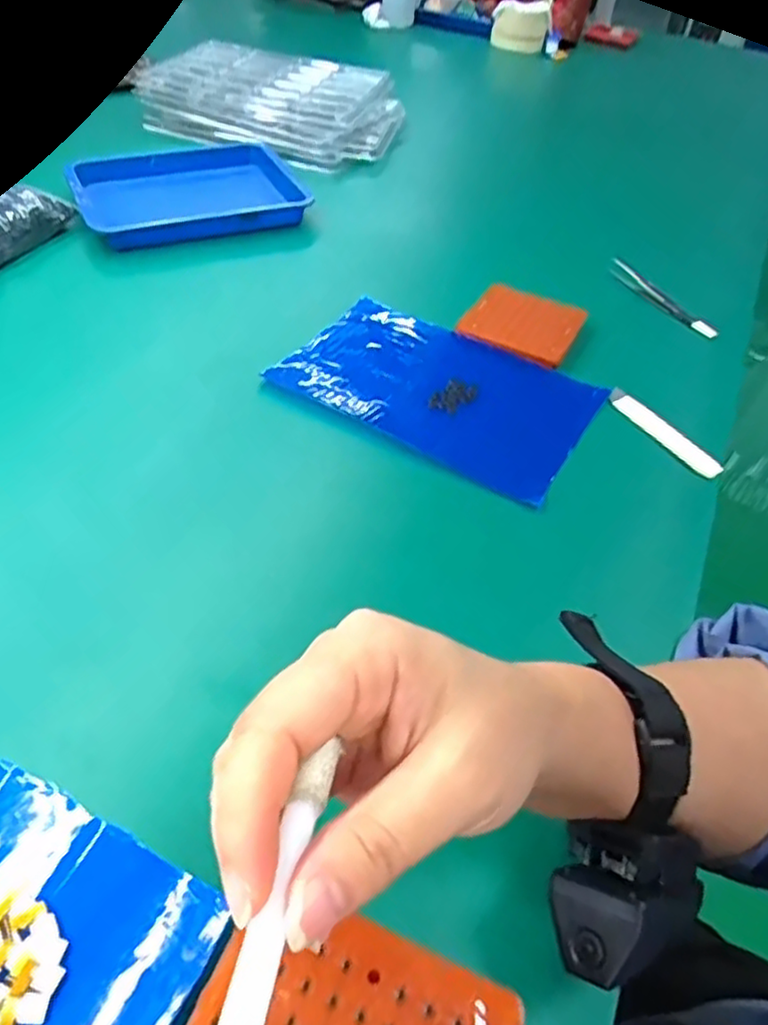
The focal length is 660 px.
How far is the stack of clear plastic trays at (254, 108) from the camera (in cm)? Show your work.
Opposite edges: (137, 79), (400, 128)
True size across the view ≈ 33.4 cm
Size in pixels = √((400 - 137)² + (128 - 79)²) = 268 px
Distance from the camera = focal length · true size / size in pixels = 660 · 33.4 / 268 = 82.3 cm
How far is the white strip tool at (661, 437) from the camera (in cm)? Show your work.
Opposite edges: (610, 392), (718, 476)
True size across the view ≈ 9.8 cm
Size in pixels = √((718 - 610)² + (476 - 392)²) = 137 px
Distance from the camera = focal length · true size / size in pixels = 660 · 9.8 / 137 = 47.2 cm
